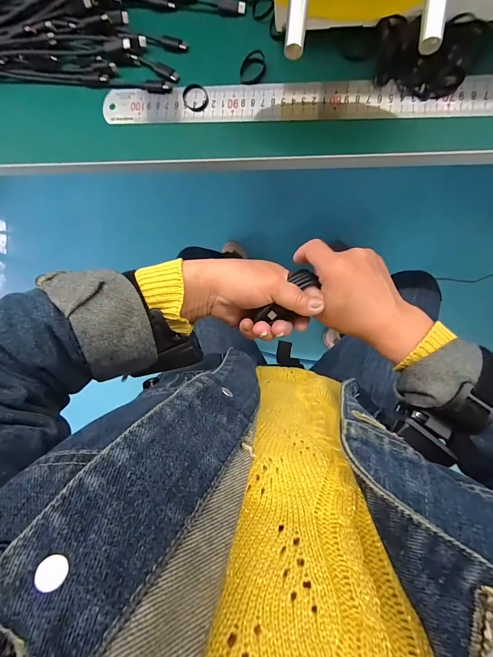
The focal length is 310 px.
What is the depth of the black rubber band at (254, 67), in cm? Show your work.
Edges: (254, 49), (254, 84)
True size: about 3.4 cm
Size in the image = 84 - 49 = 35 px
Distance from the camera = focal length * true size / size in the image = 310 * 3.4 / 35 = 30.1 cm
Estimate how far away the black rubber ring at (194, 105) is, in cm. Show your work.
Edges: (195, 83), (195, 112)
True size: about 3.0 cm
Size in the image = 112 - 83 = 29 px
Distance from the camera = focal length * true size / size in the image = 310 * 3.0 / 29 = 32.1 cm
